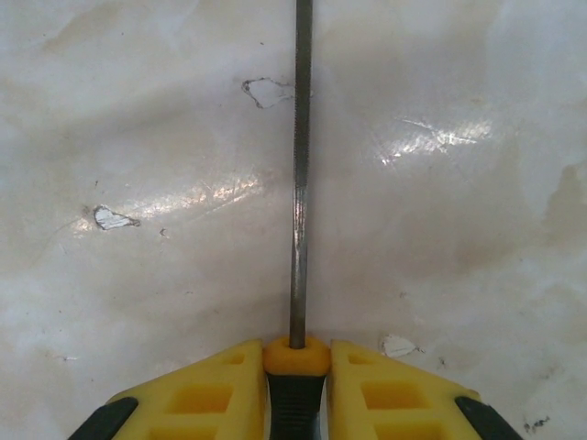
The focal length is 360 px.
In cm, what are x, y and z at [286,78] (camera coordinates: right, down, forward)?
(-0.2, -3.4, 8.5)

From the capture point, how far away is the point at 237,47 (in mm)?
84

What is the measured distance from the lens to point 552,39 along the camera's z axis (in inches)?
3.17

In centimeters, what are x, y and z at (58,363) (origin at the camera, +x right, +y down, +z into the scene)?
(-6.6, 3.9, 10.0)

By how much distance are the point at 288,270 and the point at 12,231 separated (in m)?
0.074

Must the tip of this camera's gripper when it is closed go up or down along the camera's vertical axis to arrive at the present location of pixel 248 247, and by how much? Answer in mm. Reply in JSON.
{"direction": "up", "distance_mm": 29}

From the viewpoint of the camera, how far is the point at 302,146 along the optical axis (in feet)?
0.286

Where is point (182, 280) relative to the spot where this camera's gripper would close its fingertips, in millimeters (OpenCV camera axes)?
(-30, -20, 1)

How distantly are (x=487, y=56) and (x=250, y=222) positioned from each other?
0.068 meters

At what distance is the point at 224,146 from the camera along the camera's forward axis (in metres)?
0.088

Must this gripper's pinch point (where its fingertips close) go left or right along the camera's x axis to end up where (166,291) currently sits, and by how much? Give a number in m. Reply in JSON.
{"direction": "left", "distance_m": 0.034}

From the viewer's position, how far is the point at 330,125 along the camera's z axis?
8.6 cm

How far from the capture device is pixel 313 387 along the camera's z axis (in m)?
0.086

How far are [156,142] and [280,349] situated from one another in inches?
2.33

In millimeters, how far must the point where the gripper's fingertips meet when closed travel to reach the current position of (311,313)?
13

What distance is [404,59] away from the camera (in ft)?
0.272

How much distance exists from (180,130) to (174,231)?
0.083ft

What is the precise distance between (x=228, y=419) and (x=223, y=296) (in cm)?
3.9

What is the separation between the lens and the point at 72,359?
0.099 meters

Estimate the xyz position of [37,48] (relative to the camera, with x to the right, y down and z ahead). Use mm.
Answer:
(-62, -43, 87)

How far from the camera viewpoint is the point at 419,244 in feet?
0.293

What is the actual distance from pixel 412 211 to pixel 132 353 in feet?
0.273
